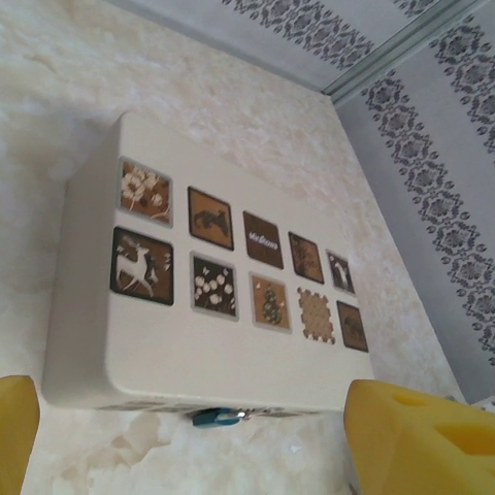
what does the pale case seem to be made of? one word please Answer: plastic
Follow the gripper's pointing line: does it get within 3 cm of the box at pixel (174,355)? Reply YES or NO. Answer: NO
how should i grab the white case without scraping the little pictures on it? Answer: hold it by its plain side edges and keep the jaws off the decorated face.
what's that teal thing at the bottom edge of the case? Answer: a small teal tag or lock-like piece
